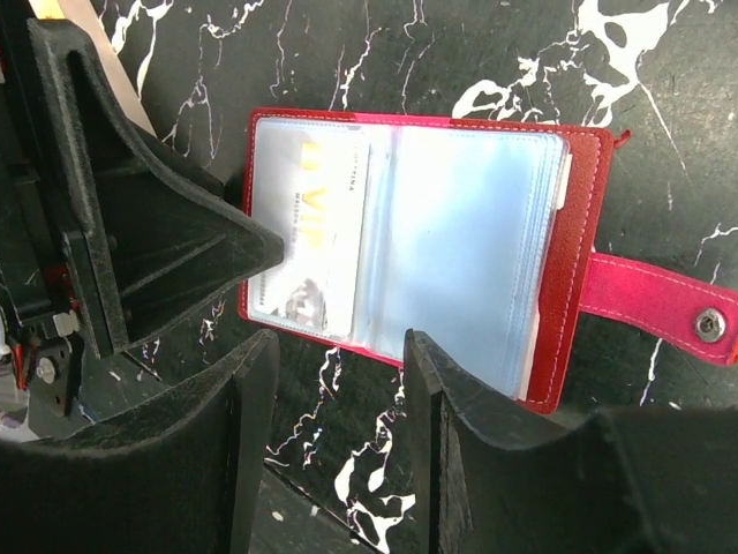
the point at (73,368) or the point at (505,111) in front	The point at (505,111)
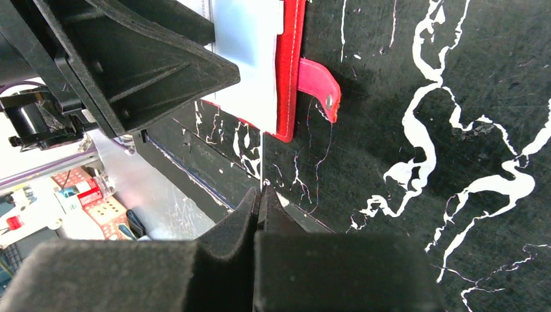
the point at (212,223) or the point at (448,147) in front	The point at (448,147)
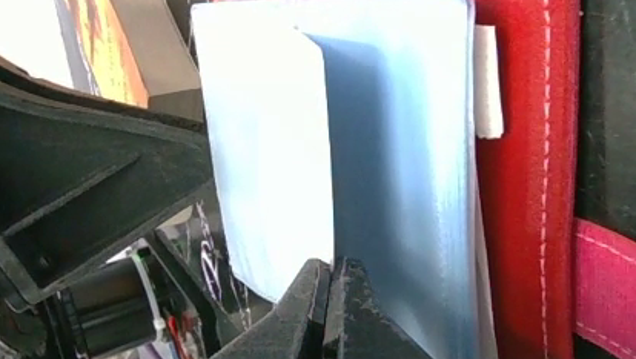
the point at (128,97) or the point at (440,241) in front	The point at (440,241)
